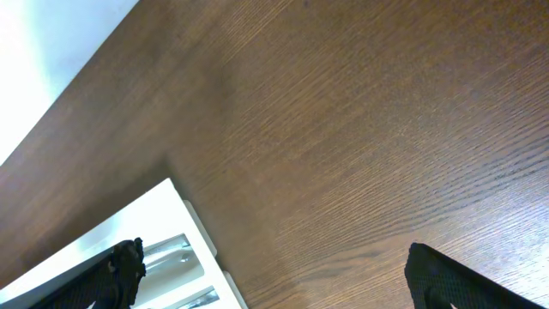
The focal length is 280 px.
> Estimate the distance from the camera to the spot at pixel <374, 166>. (in millimetres) Digits only.
287
> Given the spot at pixel <139, 102> and the spot at pixel <423, 184>, return the one farther from the camera.
spot at pixel <139, 102>
> Along the viewing direction, how far away is the spot at pixel <500, 245>? (in millimetres) Digits only.
258
> Estimate depth: the spot at pixel <165, 92>. (in millimetres) Digits only.
360
> Can you tell how far the spot at pixel <199, 125> is from the camera? (in millimetres) Digits only.
348
